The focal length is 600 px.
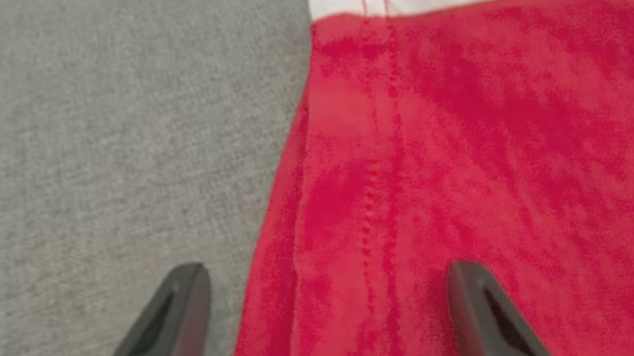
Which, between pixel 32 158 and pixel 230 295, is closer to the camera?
pixel 230 295

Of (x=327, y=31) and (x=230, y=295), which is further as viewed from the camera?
(x=327, y=31)

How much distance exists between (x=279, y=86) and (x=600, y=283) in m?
0.078

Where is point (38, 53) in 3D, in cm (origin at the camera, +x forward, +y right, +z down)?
(15.1, -6.8, -3.0)

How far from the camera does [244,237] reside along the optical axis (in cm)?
11.3

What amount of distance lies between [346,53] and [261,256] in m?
0.052

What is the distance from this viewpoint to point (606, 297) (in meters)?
0.099

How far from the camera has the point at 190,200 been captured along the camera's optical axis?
0.391ft

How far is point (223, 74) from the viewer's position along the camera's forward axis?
141 mm

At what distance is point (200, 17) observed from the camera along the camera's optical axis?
0.508 feet

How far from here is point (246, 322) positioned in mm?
103

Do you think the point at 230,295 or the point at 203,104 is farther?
the point at 203,104

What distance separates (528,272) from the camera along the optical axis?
103 millimetres

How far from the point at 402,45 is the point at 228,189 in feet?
0.170

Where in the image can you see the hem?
(344, 198)

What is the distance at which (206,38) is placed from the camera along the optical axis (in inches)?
5.87

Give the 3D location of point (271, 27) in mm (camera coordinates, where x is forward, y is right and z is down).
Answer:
(151, -11, -37)

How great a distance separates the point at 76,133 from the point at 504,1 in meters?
0.103
